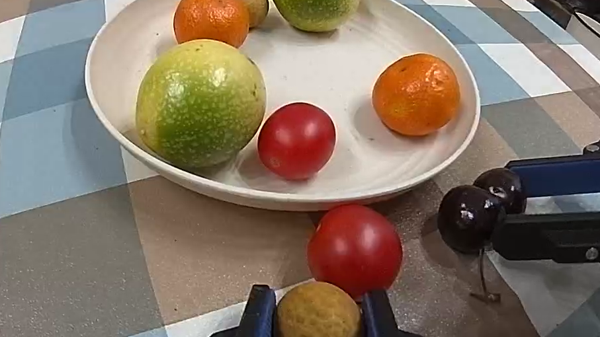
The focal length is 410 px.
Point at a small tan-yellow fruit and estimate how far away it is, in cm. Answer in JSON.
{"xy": [319, 326], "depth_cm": 10.8}
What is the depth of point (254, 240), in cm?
18.1
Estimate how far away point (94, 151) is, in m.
0.194
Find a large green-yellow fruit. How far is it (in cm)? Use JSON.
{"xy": [199, 104], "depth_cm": 15.7}
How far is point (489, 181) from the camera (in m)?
0.200
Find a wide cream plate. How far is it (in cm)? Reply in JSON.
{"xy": [395, 186], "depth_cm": 17.2}
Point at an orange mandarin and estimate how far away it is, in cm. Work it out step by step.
Position in the image: (415, 95)
Opposite edges: (392, 63), (442, 128)
Apparent size = sqrt((442 - 392)^2 + (128 - 63)^2) = 82 px
True size: about 4.6 cm
Depth = focal length * true size / apparent size = 410 * 4.6 / 82 = 23.0 cm
